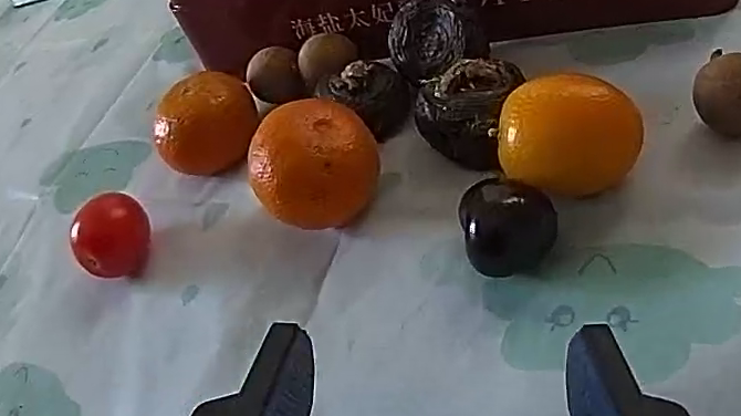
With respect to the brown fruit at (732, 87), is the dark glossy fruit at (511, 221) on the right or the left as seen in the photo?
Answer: left
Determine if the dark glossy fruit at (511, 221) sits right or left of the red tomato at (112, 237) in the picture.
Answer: right
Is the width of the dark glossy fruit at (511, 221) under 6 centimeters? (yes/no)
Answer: yes
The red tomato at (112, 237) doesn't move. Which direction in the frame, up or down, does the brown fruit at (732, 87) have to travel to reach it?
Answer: down
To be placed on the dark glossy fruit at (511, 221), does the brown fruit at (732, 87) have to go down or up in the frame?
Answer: down
